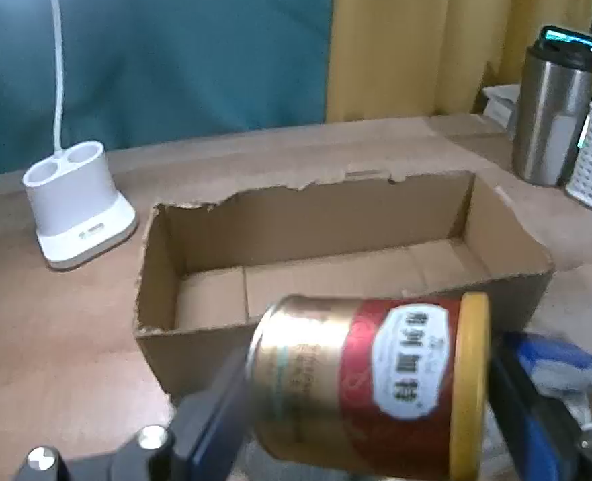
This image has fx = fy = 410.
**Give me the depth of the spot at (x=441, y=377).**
0.083 m

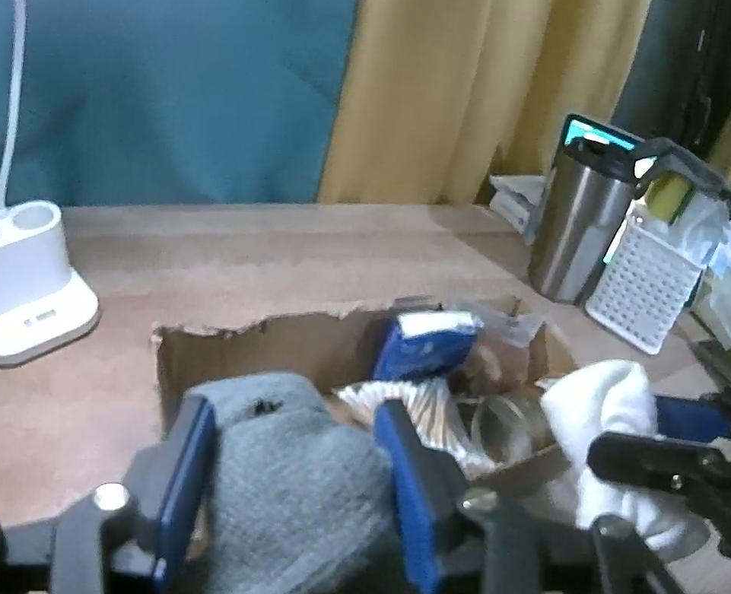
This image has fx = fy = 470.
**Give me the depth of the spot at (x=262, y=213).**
0.483 m

